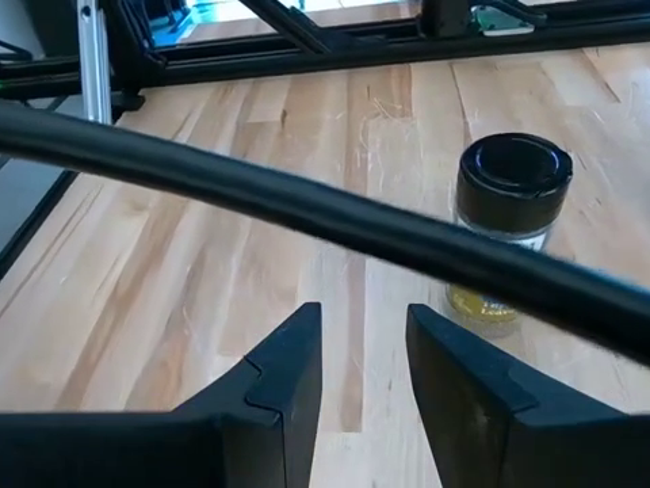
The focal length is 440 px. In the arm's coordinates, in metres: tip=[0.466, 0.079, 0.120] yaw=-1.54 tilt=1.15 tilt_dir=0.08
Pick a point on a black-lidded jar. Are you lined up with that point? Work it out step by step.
Black-lidded jar: pixel (513, 168)
Going straight down, the gripper lands at: (380, 485)
Gap right in the picture ≈ 0.065 m
Gap up in the picture ≈ 0.083 m
Picture right, in the arm's axes = (cos(yaw), sin(yaw)) = (cos(-1.54), sin(-1.54)) = (0.031, -1.000)
Picture up, in the arm's axes = (-sin(yaw), cos(yaw)) = (1.000, 0.031)
Move = gap right × picture right + gap up × picture up = 0.065 × (0.031, -1.000) + 0.083 × (1.000, 0.031) = (0.085, -0.062) m
Goal = tip + move = (0.466, 0.079) + (0.085, -0.062) = (0.551, 0.017) m
Length of the move = √(0.085² + (-0.062)²) = 0.105 m
Lined up (within 0.02 m)? 0.105 ≥ 0.02, so no
